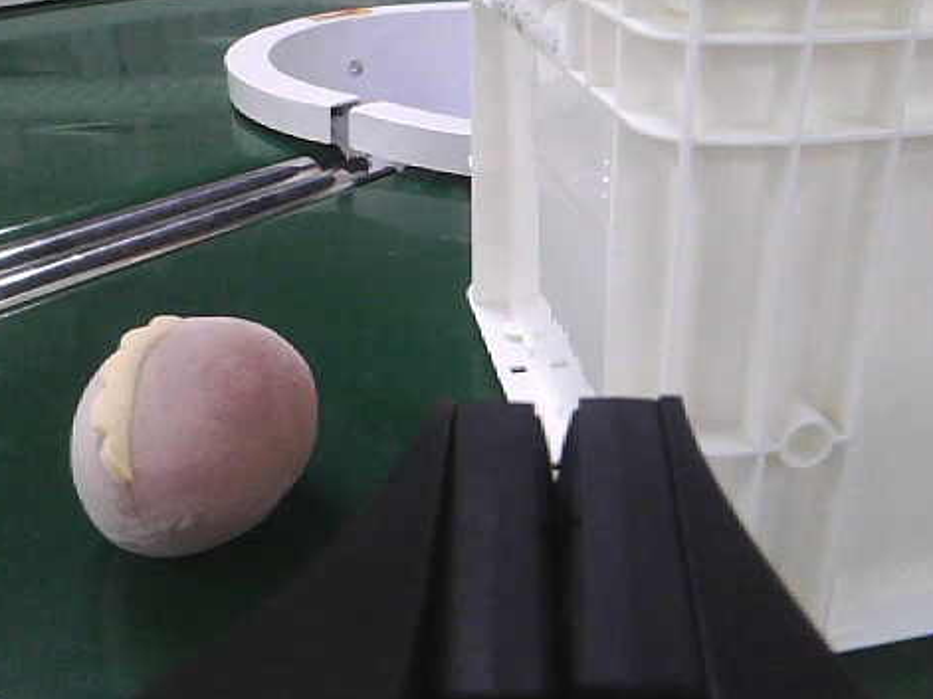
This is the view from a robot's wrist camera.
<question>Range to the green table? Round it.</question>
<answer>53 cm</answer>
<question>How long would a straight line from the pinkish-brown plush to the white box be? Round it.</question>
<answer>22 cm</answer>
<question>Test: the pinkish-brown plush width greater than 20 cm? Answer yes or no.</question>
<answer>no</answer>
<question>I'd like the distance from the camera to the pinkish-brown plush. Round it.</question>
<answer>32 cm</answer>
